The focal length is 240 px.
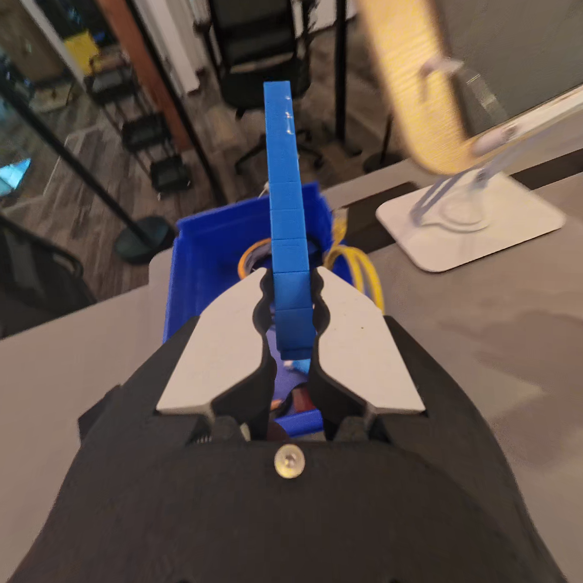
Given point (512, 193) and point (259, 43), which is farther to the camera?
point (259, 43)

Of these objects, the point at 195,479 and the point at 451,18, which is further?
the point at 451,18

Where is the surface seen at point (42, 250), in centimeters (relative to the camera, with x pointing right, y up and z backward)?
(-99.7, 16.2, -97.9)

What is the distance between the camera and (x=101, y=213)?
1.956 m

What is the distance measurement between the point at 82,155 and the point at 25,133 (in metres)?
1.616

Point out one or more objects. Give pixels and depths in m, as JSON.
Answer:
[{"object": "grey tabletop", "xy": [473, 363], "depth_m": 0.284}, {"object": "open blue plastic bin", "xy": [189, 252], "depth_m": 0.354}]

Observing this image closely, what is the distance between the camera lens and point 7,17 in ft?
10.790

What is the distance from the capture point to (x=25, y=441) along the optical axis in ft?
1.251

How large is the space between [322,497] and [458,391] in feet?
0.154

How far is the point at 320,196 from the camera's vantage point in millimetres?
336

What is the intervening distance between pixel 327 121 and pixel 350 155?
1.938ft

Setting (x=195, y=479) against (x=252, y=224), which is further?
(x=252, y=224)

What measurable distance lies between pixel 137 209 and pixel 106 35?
490.8 cm

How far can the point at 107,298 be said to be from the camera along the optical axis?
1451 millimetres

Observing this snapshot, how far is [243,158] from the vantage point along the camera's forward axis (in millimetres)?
1791

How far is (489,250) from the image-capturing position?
13.87 inches

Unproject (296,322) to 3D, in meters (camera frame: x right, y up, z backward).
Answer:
(0.002, -0.016, -0.127)

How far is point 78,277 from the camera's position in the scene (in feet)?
3.445
